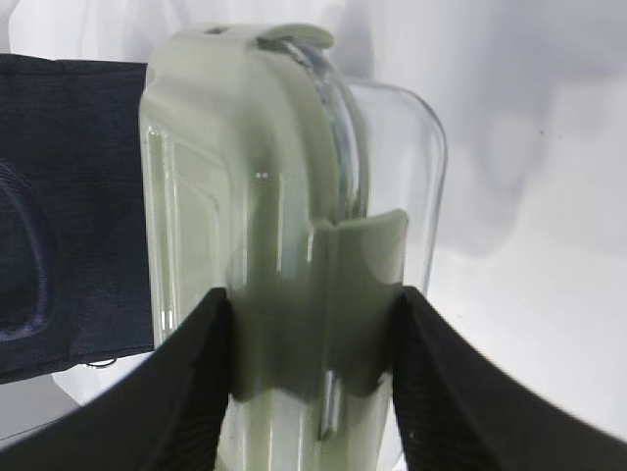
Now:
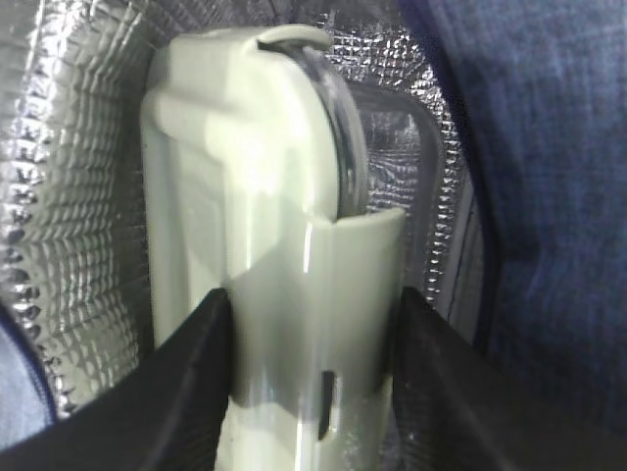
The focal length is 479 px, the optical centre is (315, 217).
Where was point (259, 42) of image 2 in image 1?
moved
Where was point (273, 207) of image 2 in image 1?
moved
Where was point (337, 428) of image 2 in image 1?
moved
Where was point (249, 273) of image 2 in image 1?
moved
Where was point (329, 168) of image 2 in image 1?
moved
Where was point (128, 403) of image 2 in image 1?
on the gripper
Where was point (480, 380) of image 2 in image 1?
on the gripper
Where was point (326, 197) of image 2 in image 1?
moved
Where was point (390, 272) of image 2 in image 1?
moved
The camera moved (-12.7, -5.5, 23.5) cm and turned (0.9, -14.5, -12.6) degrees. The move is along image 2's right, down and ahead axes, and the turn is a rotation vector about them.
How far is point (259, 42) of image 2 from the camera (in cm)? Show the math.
Same point in image 1: it moved, so can't triangulate
Depth by eye ≈ 9.8 cm
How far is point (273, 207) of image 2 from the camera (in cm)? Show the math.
Same point in image 1: it moved, so can't triangulate
Depth by eye ≈ 9.1 cm
